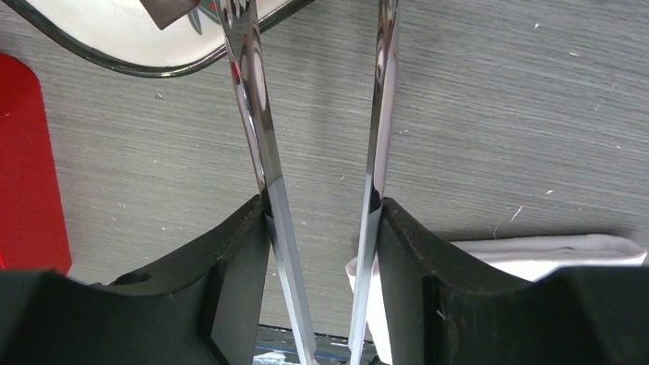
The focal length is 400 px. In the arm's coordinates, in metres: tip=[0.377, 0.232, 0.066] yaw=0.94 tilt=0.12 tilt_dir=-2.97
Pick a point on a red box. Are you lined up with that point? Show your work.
Red box: at (1, 191)
Going straight down, the gripper lands at: (331, 109)
Gap right in the image ~ -0.153 m
Gap up in the image ~ -0.026 m
Image right, in the arm's axes = (cos(yaw), sin(yaw)) = (cos(0.94), sin(0.94)) = (0.590, 0.808)
Image up, in the arm's axes = (-sin(yaw), cos(yaw)) = (-0.808, 0.590)
Move = gap right * image right + gap up * image up = -0.153 * (0.590, 0.808) + (-0.026) * (-0.808, 0.590) = (-0.069, -0.139) m
Goal = tip + move = (0.377, 0.232) + (-0.069, -0.139) = (0.308, 0.093) m
Length of the move = sqrt((-0.069)**2 + (-0.139)**2) = 0.155 m
Lined up (within 0.02 m)? 0.155 >= 0.02, so no
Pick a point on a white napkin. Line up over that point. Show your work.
White napkin: at (528, 257)
Going straight down, the gripper lands at: (331, 109)
Gap right in the image ~ 0.120 m
Gap up in the image ~ -0.095 m
Image right, in the arm's axes = (cos(yaw), sin(yaw)) = (cos(0.94), sin(0.94)) = (0.590, 0.808)
Image up, in the arm's axes = (-sin(yaw), cos(yaw)) = (-0.808, 0.590)
Move = gap right * image right + gap up * image up = 0.120 * (0.590, 0.808) + (-0.095) * (-0.808, 0.590) = (0.148, 0.041) m
Goal = tip + move = (0.377, 0.232) + (0.148, 0.041) = (0.525, 0.273) m
Length of the move = sqrt(0.148**2 + 0.041**2) = 0.154 m
Already lined up (within 0.02 m)? 0.154 >= 0.02, so no
